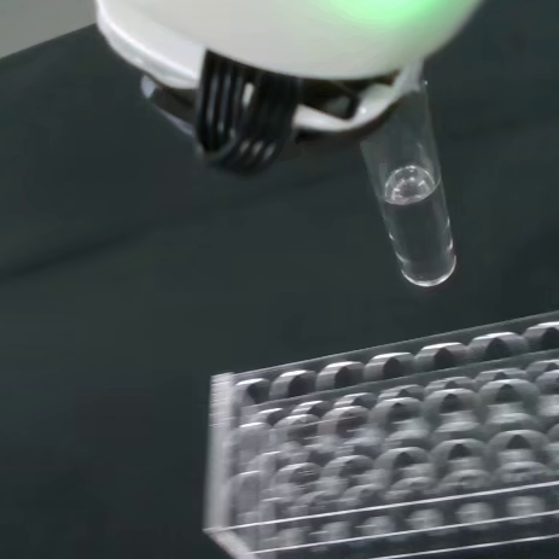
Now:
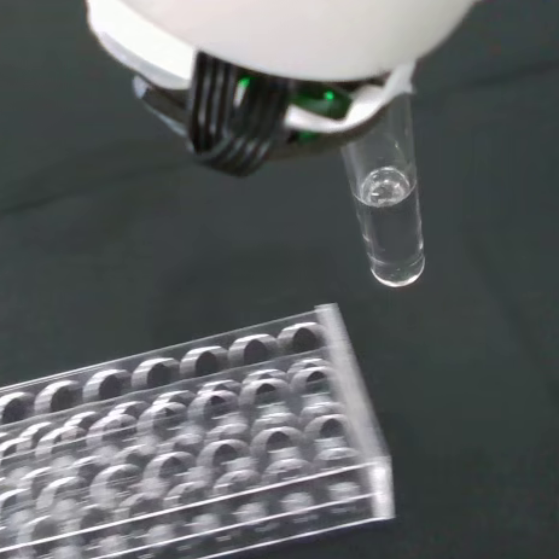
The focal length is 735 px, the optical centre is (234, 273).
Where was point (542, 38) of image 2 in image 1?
out of view
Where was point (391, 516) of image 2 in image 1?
out of view
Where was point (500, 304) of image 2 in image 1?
out of view
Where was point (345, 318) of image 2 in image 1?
out of view
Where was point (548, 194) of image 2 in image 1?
out of view
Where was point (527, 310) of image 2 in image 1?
out of view
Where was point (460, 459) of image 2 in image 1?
out of view
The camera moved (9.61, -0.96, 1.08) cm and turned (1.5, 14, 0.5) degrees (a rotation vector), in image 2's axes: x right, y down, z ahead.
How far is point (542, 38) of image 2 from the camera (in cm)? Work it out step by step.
Same point in image 1: out of view, so can't triangulate
Depth by eye ≈ 54.5 cm
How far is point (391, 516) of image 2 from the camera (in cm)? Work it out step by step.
Same point in image 1: out of view, so can't triangulate
Depth by eye ≈ 35.8 cm
